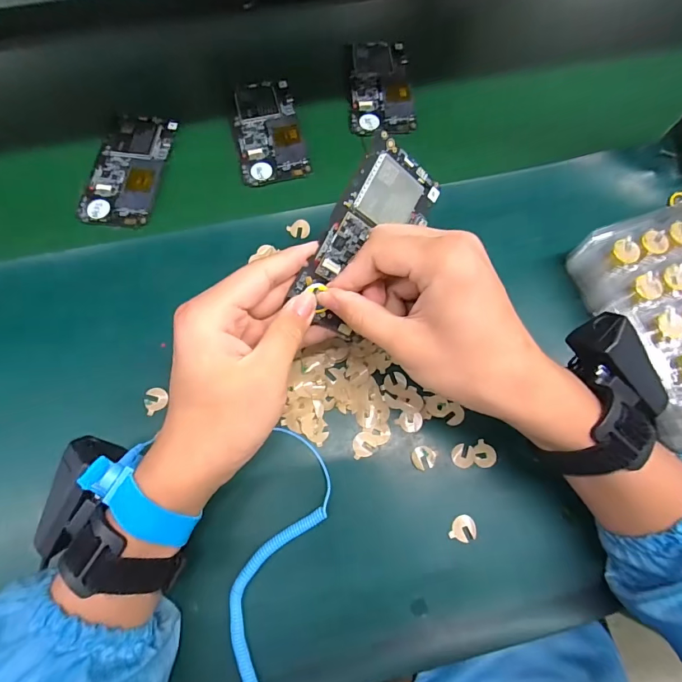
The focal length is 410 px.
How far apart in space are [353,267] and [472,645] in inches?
10.30

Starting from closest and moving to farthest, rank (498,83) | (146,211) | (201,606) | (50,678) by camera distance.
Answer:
(50,678) < (201,606) < (146,211) < (498,83)

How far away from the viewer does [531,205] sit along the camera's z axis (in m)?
0.397

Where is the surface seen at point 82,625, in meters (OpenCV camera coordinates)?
(-0.134, 0.147, 0.213)

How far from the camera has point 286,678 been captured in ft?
0.878

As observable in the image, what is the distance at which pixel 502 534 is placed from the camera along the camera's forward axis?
29.5cm

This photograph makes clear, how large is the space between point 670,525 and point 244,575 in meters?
0.259

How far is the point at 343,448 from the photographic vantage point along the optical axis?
311 millimetres

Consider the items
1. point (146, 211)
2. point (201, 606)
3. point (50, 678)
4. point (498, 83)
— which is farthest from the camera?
point (498, 83)

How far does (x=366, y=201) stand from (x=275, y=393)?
0.445 ft

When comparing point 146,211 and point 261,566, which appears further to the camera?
point 146,211

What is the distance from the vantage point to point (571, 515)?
299mm

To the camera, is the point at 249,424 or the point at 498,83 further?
the point at 498,83

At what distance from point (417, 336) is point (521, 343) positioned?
5.6 cm

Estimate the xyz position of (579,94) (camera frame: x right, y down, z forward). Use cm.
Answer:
(29.4, -30.3, 50.9)

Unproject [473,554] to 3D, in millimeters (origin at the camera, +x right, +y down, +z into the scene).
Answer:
(93, 150, 290)

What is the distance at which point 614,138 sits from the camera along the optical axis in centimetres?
43.7

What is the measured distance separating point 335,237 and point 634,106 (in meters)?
0.411

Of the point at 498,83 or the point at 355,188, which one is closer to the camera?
the point at 355,188

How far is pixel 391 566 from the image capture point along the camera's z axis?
0.287 metres

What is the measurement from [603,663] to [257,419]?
44.7cm

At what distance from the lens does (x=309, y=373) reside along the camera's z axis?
1.062 ft

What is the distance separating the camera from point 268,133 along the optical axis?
41.0 cm
